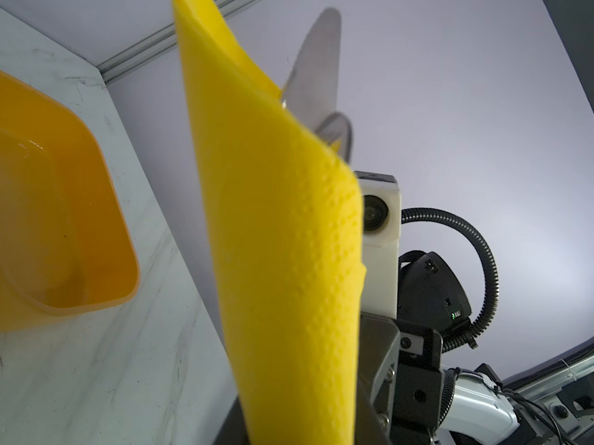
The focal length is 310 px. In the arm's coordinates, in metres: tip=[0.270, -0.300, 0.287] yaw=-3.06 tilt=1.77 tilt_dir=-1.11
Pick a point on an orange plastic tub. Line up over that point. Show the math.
Orange plastic tub: pixel (30, 232)
Going straight down, the gripper lands: below the picture
Offset right in the picture: about -0.153 m
Offset up in the picture: about 0.246 m
Picture right, in the arm's axes = (cos(yaw), sin(yaw)) = (cos(-3.06), sin(-3.06)) = (-0.997, -0.082)
Picture up, in the arm's axes = (-sin(yaw), cos(yaw)) = (0.082, -0.997)
Move = offset right * picture right + offset up * picture up = -0.153 * (-0.997, -0.082) + 0.246 * (0.082, -0.997) = (0.173, -0.233) m
Target = tip + move = (0.270, -0.300) + (0.173, -0.233) = (0.443, -0.533) m
Distance to move = sqrt(0.173^2 + (-0.233)^2) = 0.290 m
Lined up to begin with (within 0.02 m)? 0.290 >= 0.02, so no
